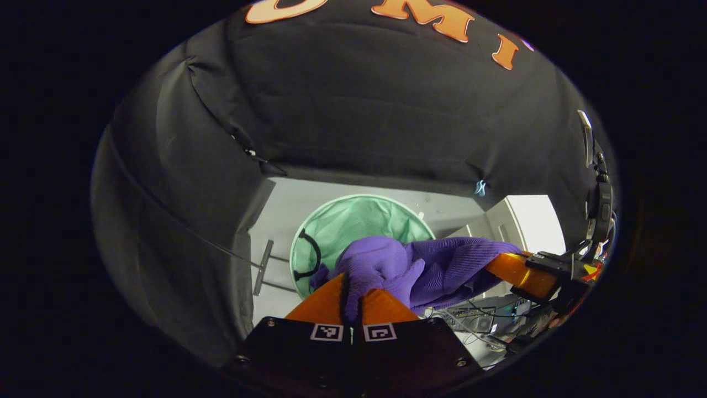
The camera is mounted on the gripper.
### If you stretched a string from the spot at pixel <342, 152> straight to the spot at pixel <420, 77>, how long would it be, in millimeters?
591 millimeters or so.

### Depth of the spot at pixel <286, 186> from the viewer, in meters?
Its depth is about 1.032 meters.

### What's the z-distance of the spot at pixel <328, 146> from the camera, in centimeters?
86.7 centimeters, roughly.

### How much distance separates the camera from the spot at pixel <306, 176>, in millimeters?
1049 millimeters or so.

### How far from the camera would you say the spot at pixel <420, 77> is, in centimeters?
Around 50.3 centimeters.

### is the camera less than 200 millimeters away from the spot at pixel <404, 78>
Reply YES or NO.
NO

